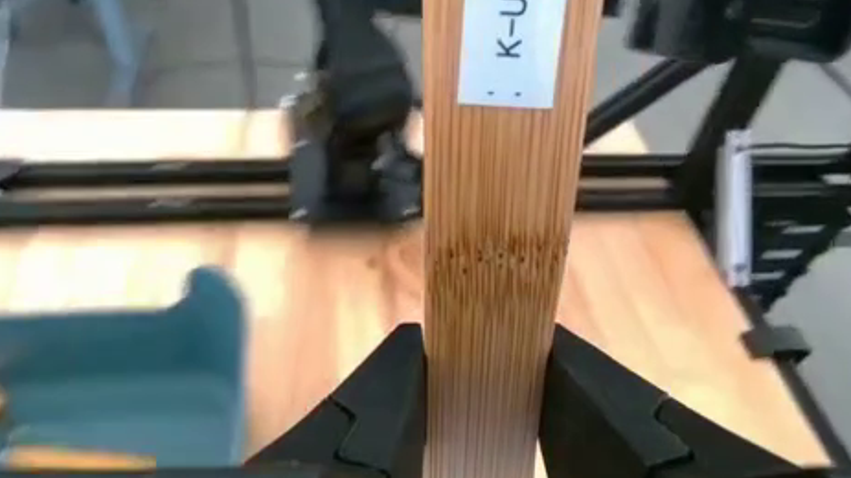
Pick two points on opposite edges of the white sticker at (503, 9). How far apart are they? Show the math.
True size ≈ 1.2 cm
Edges: (465, 6), (564, 14)
Apparent size = sqrt((564 - 465)^2 + (14 - 6)^2) = 99 px
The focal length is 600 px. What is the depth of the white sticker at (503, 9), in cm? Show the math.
Depth = focal length * true size / apparent size = 600 * 1.2 / 99 = 7.3 cm
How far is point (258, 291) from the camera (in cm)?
52.6
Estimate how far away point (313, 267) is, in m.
0.550
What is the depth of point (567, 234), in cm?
8.2
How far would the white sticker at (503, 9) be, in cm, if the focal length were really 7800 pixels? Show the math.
Depth = focal length * true size / apparent size = 7800 * 1.2 / 99 = 94.5 cm
